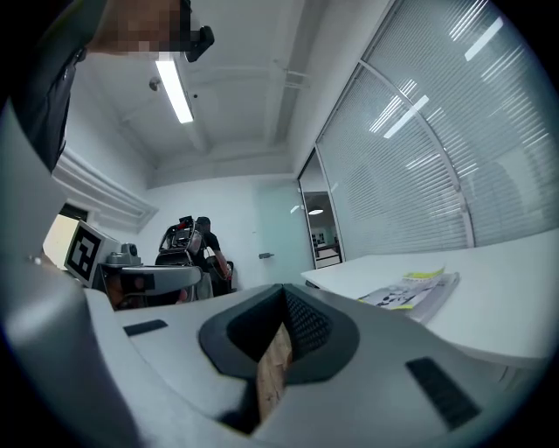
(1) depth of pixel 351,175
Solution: 1.08m
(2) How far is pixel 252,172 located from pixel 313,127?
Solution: 1.33m
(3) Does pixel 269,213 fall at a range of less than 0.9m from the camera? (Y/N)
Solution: N
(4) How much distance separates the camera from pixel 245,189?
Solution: 2.25m
